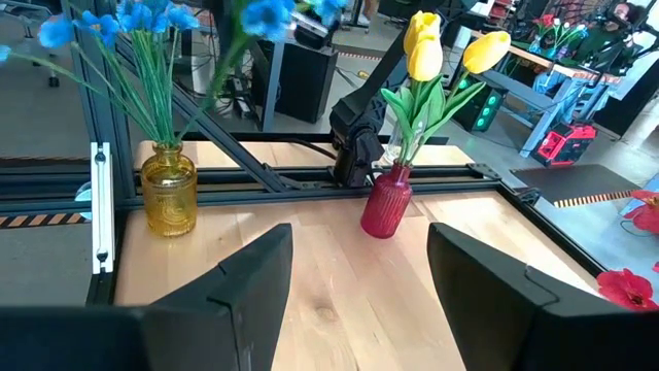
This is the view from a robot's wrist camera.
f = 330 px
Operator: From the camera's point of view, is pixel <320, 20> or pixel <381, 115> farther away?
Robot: pixel <381, 115>
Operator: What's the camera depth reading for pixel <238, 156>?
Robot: About 0.483 meters from the camera.
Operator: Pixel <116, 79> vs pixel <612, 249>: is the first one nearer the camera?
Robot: yes
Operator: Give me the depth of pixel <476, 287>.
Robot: 0.080 meters or so.
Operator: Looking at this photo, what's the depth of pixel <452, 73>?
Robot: About 3.881 meters from the camera.
